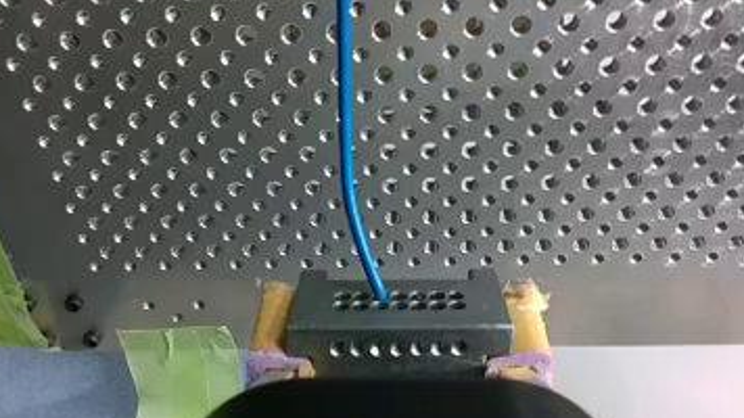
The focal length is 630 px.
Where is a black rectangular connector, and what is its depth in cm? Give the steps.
Location: (398, 327)
Opposite edges: (287, 322), (508, 322)
Apparent size = 508 - 287 = 221 px
Physical size ≈ 3.6 cm
Depth = focal length × physical size / apparent size = 630 × 3.6 / 221 = 10.3 cm
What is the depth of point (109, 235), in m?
0.343
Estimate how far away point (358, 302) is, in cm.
10.6
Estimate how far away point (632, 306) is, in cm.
36.1
